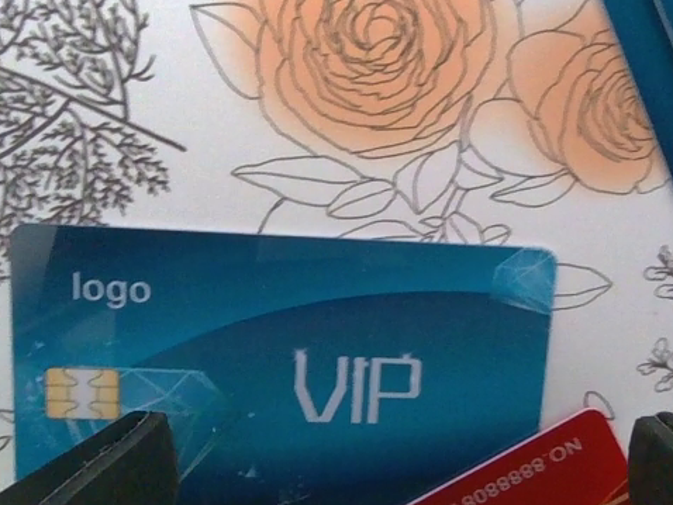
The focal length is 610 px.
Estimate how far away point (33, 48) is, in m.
0.088
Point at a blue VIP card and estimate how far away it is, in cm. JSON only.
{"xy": [338, 358], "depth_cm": 9.9}
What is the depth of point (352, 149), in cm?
9.5
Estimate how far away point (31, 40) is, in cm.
8.8
